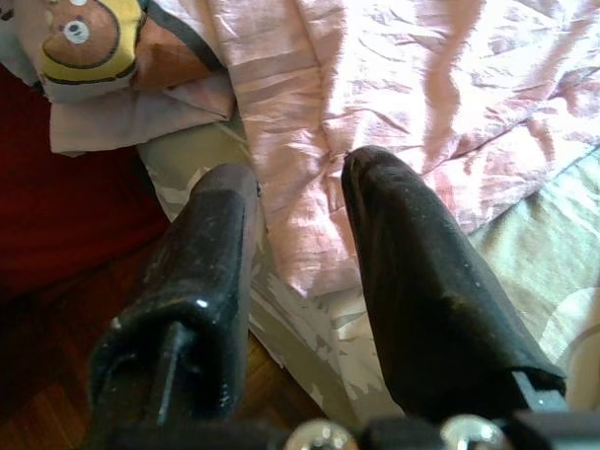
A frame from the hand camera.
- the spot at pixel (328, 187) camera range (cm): 23.2
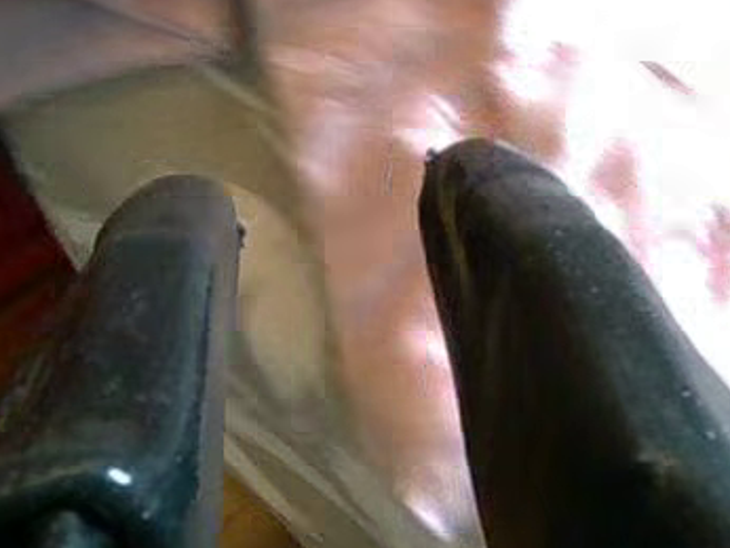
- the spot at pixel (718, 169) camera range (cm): 19.2
